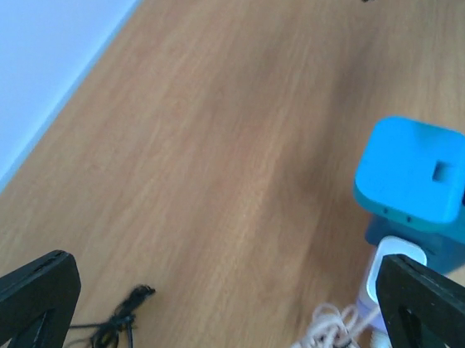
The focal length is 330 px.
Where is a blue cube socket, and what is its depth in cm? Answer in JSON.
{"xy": [428, 195], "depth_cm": 17.8}
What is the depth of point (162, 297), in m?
0.296
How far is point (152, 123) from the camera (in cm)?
40.7
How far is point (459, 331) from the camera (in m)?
0.062
